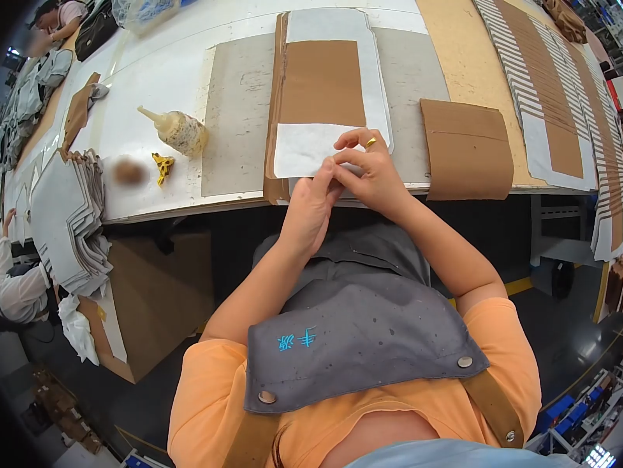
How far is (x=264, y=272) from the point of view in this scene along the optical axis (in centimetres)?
28.8

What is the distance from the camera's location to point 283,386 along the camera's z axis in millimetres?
173

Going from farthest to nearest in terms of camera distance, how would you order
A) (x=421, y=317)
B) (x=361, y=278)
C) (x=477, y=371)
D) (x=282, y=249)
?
(x=361, y=278) > (x=282, y=249) > (x=421, y=317) > (x=477, y=371)

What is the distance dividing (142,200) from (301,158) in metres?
0.361

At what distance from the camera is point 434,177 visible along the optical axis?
36.6 cm

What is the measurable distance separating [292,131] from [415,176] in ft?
0.726

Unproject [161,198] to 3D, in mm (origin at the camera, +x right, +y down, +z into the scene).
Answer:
(-304, -67, 411)

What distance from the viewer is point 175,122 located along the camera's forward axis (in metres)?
0.309

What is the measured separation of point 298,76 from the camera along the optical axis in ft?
1.160

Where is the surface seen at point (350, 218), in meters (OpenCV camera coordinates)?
(0.083, -0.032, 0.501)

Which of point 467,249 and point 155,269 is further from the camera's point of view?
point 155,269

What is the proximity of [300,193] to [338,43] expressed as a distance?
0.324m

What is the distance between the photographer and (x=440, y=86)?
0.364 m

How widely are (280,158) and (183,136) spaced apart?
18.3cm

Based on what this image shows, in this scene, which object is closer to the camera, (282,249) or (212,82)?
(282,249)

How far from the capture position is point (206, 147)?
1.329 feet

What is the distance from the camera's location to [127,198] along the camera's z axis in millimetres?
413

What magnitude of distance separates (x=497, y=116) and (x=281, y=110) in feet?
1.439

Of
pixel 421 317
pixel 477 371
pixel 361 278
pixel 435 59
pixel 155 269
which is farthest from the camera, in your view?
pixel 155 269

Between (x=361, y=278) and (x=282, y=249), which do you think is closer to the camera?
(x=282, y=249)

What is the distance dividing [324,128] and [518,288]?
1.492 metres

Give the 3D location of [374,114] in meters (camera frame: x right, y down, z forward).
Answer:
(0.101, -0.197, 0.351)

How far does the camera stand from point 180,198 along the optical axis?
40.9 cm
